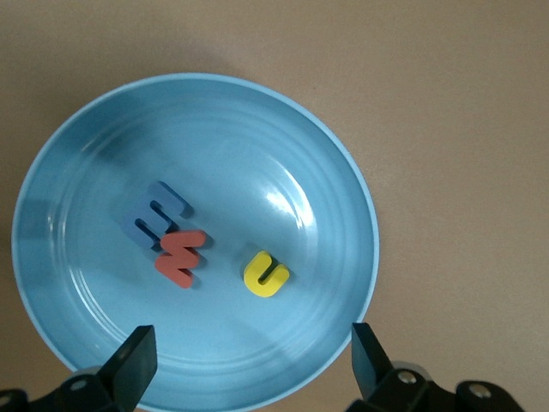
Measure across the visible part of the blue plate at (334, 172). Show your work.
Physical span: about 19.3 cm
Edges: (11, 242), (378, 242)
Apparent span = 378 - 11 = 367 px
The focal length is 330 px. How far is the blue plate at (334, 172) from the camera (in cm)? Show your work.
Distance = focal length * physical span / apparent span = 330 * 19.3 / 367 = 17.4 cm
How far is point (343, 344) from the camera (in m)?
0.192
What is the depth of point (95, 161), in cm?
18.0
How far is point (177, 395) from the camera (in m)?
0.199
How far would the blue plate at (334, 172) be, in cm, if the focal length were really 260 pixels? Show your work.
Distance = focal length * physical span / apparent span = 260 * 19.3 / 367 = 13.7 cm
